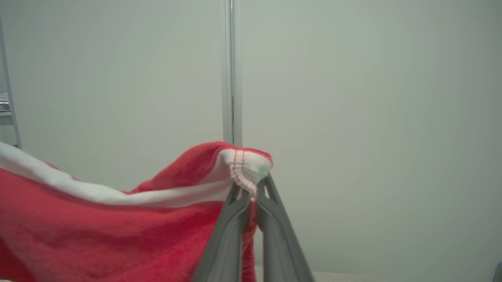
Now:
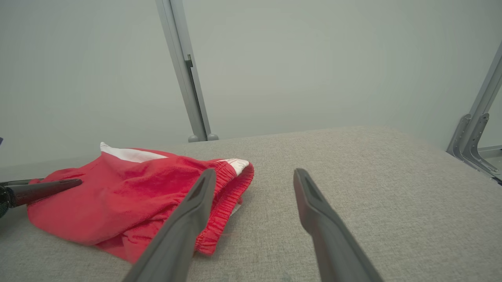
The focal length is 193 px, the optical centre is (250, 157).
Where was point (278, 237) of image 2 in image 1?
out of view
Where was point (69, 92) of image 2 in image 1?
[138, 184]
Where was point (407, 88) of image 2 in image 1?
[437, 233]
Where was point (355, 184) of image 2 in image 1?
out of view
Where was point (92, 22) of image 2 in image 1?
[174, 143]
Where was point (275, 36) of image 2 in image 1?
[311, 174]
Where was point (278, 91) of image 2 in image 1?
[309, 215]
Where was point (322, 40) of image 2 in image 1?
[351, 182]
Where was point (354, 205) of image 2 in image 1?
out of view
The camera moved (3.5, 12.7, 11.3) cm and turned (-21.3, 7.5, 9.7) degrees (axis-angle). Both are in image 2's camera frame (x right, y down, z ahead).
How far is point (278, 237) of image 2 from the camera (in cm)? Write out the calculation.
In image 1: out of view, so can't triangulate
Depth by eye ≈ 17.8 cm
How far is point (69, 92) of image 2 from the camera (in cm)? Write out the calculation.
In image 1: (138, 184)
Lens distortion: too large to triangulate
Depth by eye ≈ 61.7 cm
